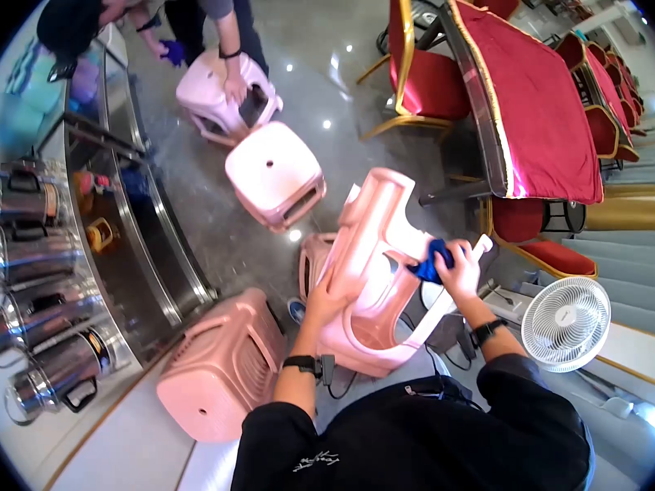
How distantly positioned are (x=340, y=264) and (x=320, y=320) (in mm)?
145

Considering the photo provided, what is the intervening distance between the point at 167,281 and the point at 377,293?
1.091 metres

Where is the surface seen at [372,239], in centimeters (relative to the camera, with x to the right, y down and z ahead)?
(10.2, -1.3, 57.4)

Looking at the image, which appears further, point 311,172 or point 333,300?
point 311,172

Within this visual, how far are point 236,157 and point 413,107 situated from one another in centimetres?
75.0

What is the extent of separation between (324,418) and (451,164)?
145.7 cm

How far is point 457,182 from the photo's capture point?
1206mm

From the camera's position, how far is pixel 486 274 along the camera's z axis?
139.9 centimetres

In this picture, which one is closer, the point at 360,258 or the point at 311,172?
the point at 360,258

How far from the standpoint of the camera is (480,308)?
449 mm

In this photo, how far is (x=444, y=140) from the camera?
1.321 metres

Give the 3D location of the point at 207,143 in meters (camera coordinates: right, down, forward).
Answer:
(-0.659, -0.557, 1.190)

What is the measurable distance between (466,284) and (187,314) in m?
1.100

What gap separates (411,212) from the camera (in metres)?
1.408

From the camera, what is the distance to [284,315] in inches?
55.91

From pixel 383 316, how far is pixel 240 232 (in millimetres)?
825

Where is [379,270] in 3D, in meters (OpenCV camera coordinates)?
(0.190, 0.094, 0.918)

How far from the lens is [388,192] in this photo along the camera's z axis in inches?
22.10

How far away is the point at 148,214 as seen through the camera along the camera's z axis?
1.078 m

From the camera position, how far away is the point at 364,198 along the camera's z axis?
1.993ft
